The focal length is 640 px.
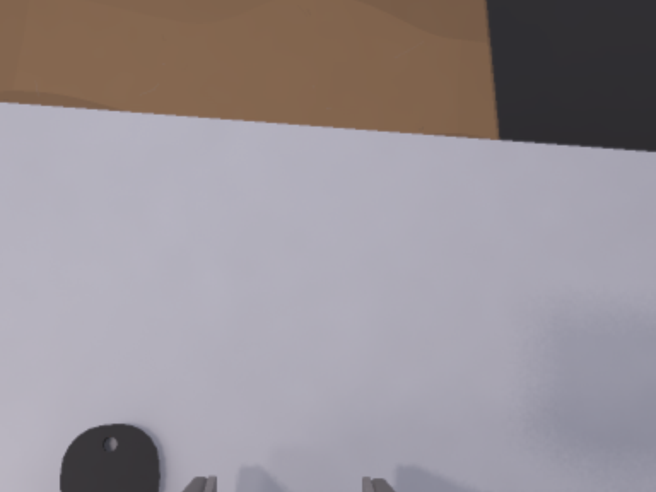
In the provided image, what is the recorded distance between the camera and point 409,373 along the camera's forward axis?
0.670 ft

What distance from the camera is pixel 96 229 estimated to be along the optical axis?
201 mm

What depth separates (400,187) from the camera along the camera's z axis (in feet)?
0.736

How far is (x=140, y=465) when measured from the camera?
179 millimetres

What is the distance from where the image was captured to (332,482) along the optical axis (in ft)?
0.623

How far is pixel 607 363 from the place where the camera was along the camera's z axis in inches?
8.53

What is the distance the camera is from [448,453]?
198 millimetres

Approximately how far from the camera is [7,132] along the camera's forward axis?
0.206 m

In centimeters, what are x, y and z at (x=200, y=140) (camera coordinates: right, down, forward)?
(-4.4, -3.7, 21.7)

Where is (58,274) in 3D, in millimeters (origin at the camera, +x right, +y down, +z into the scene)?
(-84, 9, 194)

